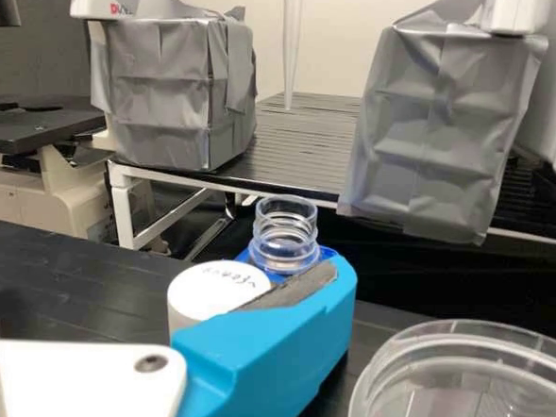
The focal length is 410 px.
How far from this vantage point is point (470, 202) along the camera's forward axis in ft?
0.821

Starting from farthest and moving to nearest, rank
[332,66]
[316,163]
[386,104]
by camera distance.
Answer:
[332,66]
[316,163]
[386,104]

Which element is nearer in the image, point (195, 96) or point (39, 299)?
point (39, 299)

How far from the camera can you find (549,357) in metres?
0.143

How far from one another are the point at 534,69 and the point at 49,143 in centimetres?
35.7

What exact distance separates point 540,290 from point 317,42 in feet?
2.180

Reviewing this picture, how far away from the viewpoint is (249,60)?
0.369m

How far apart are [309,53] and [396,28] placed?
2.365 feet

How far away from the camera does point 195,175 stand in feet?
1.103

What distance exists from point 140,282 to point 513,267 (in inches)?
17.01

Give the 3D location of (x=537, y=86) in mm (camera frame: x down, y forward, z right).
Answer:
(-78, 265, 166)

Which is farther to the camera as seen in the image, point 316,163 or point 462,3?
point 316,163

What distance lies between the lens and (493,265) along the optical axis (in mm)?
474

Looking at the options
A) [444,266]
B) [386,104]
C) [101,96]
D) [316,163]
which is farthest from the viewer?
[444,266]

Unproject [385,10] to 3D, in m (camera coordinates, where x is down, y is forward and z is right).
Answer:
(-0.394, 0.831, 0.214)

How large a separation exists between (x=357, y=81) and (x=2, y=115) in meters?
0.686

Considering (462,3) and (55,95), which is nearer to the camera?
(462,3)

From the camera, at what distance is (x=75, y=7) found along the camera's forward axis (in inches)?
11.32

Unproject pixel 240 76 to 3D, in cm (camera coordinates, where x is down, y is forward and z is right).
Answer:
(-11.0, 34.7, -3.1)

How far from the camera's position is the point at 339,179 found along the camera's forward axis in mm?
336

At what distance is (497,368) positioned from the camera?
0.491 feet

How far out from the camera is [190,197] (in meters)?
0.499

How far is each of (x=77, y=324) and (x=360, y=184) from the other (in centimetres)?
17.9
